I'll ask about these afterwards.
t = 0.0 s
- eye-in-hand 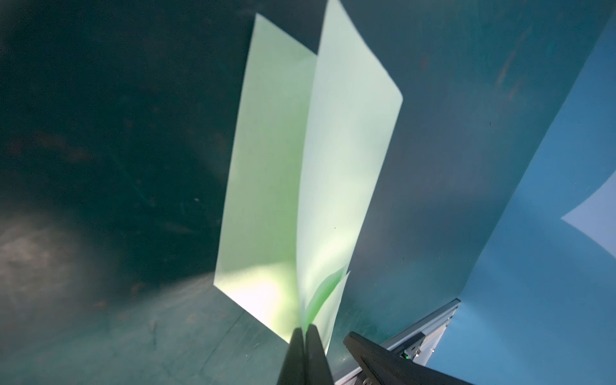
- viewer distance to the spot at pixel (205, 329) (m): 0.117
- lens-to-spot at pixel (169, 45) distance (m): 0.066
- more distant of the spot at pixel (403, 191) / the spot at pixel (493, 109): spot at pixel (493, 109)
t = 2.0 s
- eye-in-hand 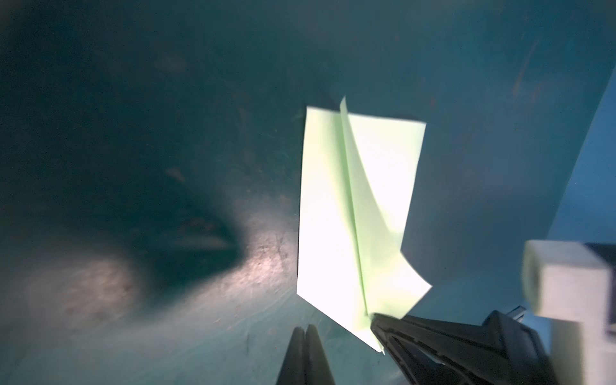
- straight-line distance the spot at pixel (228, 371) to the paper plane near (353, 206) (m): 0.125
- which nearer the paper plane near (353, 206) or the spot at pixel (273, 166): spot at pixel (273, 166)
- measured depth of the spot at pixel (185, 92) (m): 0.086
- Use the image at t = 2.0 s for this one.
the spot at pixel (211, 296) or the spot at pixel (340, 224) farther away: spot at pixel (340, 224)
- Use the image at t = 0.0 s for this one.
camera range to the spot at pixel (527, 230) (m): 0.424
